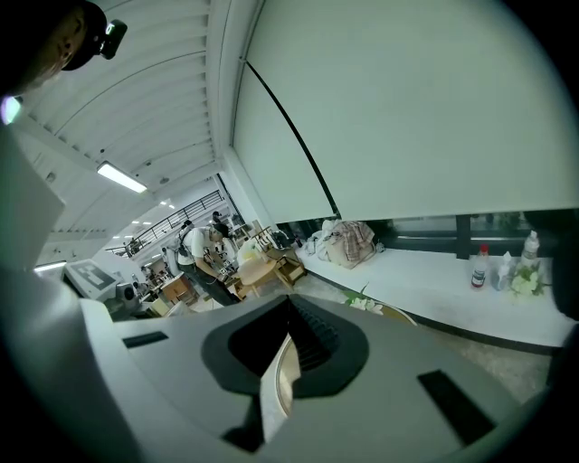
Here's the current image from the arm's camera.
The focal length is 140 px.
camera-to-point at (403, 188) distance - 0.575 m.
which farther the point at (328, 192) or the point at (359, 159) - The point at (328, 192).
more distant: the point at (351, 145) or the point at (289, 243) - The point at (289, 243).
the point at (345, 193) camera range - 0.938 m.
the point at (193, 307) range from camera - 2.648 m.
